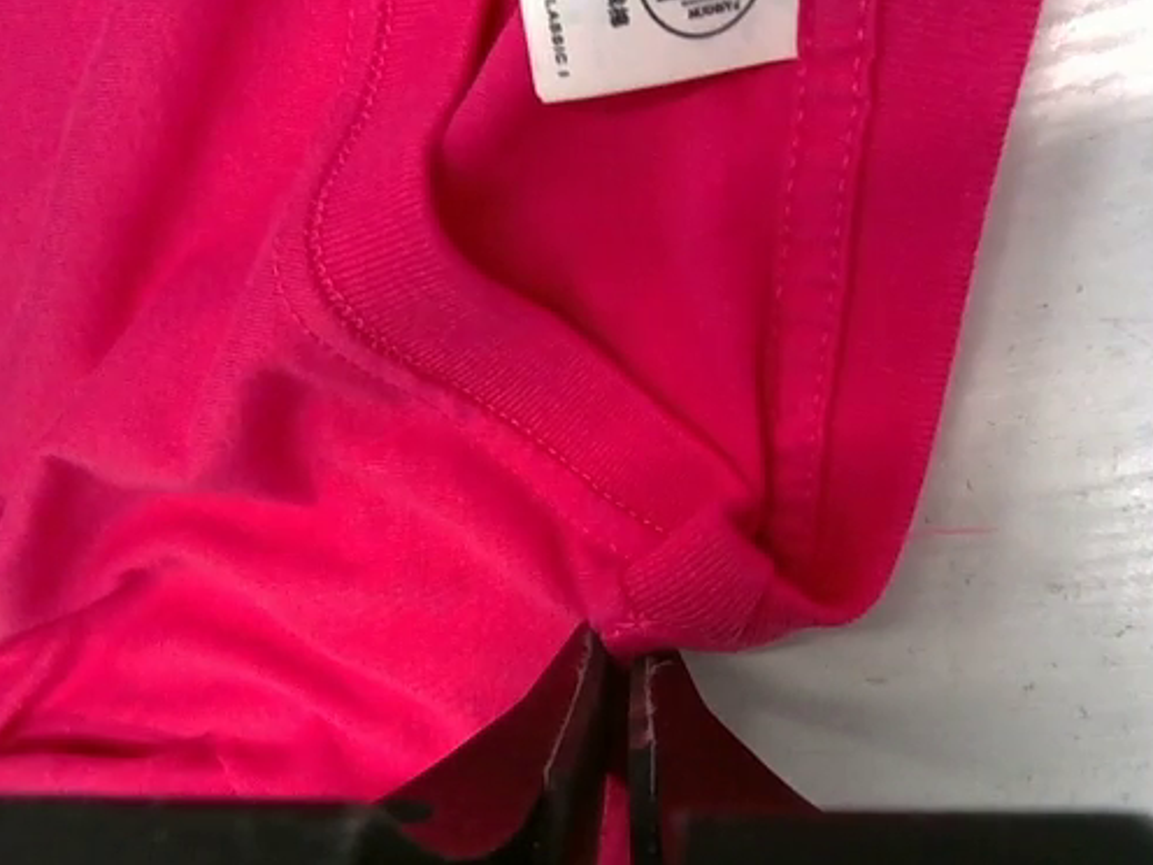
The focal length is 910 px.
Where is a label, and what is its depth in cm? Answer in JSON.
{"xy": [603, 33], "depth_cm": 10.9}
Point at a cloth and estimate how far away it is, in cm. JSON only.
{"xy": [354, 370], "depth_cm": 13.5}
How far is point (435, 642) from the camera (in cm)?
15.3
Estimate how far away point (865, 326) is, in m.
0.12
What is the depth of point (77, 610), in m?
0.18
